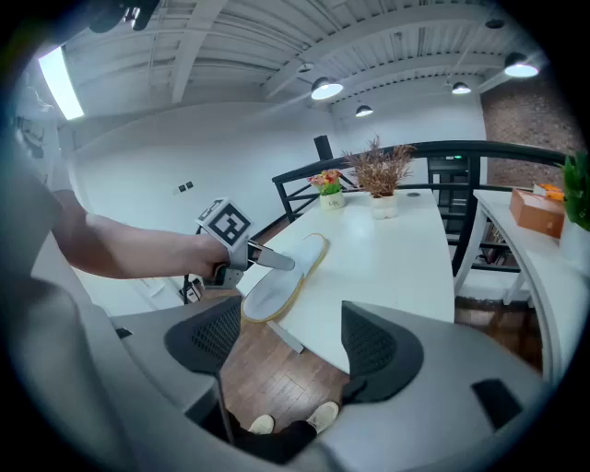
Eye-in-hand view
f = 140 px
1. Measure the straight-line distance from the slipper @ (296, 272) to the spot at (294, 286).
1.8 inches
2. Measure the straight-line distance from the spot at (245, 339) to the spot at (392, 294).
50.7 inches
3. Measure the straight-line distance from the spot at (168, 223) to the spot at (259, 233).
67.7 inches
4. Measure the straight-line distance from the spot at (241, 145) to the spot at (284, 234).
107.2 inches
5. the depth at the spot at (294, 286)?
12.8 inches
